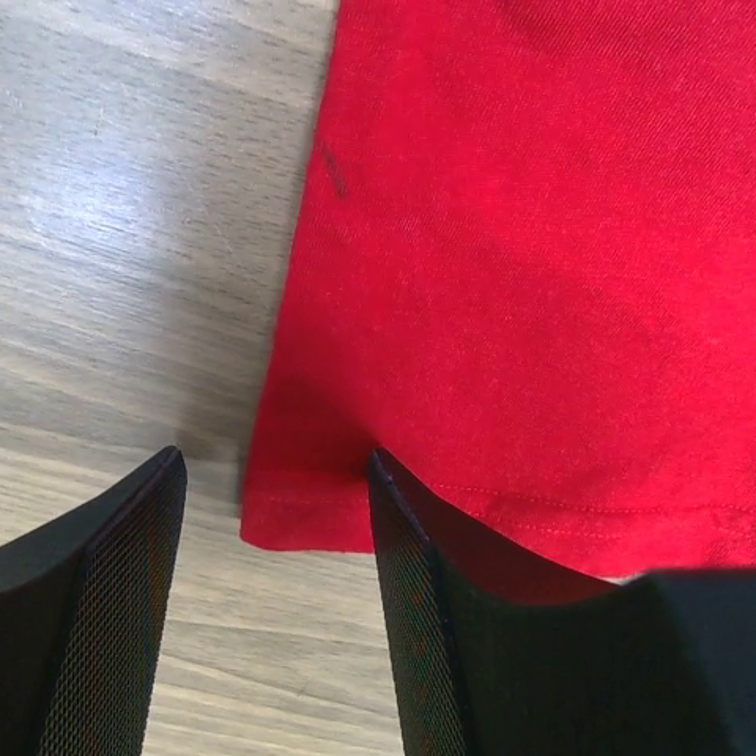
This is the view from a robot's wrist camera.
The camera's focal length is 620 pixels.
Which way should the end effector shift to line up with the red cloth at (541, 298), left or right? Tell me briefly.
Pretty sure it's right.

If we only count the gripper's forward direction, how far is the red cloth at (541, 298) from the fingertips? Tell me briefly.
17mm.

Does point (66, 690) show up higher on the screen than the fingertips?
No.

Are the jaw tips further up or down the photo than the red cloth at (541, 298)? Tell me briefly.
The jaw tips are further down in the photo.

